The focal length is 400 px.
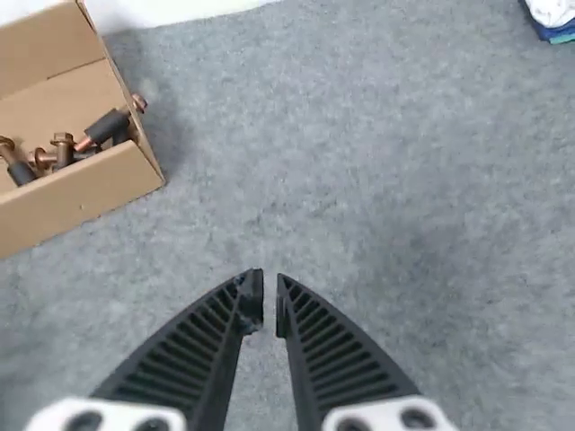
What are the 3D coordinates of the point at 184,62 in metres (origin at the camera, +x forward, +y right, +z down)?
(0.429, -0.118, -0.162)

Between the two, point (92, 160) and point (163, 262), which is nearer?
point (92, 160)

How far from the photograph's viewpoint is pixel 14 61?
0.396 m

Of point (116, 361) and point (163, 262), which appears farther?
point (163, 262)

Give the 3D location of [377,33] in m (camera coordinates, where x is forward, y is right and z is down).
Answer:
(0.434, 0.087, -0.194)

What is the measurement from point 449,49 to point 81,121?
37.8cm

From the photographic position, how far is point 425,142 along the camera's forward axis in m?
0.375

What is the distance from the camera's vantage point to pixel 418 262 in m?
0.327

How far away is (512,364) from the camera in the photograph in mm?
293

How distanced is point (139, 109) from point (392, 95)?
0.241 metres

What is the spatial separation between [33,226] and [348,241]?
0.256m

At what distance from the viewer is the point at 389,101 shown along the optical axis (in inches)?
15.57

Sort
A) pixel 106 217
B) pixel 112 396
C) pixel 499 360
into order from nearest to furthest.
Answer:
pixel 112 396 → pixel 499 360 → pixel 106 217

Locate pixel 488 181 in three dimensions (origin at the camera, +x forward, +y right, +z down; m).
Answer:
(0.355, 0.167, -0.030)

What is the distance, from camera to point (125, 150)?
0.998 ft

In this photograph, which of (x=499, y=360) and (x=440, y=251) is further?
(x=440, y=251)

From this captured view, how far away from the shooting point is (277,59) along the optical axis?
1.390ft

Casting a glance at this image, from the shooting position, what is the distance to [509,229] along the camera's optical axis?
336mm

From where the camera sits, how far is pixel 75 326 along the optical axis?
31.6 cm

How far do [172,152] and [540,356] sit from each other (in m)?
0.346

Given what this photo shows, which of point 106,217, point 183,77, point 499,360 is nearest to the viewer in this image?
point 499,360

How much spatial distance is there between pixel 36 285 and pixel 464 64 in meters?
0.443

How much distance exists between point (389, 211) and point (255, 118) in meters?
0.157
